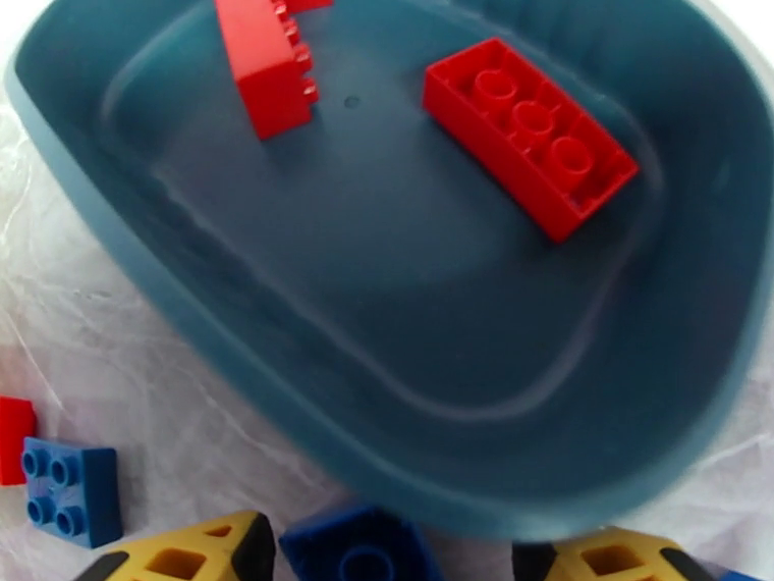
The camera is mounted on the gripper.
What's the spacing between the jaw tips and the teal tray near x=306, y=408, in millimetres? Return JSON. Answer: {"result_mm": 55}
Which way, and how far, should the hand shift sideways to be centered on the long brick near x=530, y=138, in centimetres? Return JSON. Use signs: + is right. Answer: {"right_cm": 3.7}
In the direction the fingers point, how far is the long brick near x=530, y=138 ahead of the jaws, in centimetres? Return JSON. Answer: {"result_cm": 6.3}
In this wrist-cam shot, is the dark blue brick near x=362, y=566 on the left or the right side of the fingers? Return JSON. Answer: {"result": "left"}
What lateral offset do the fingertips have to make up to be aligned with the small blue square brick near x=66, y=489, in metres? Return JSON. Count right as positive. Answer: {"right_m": -0.102}
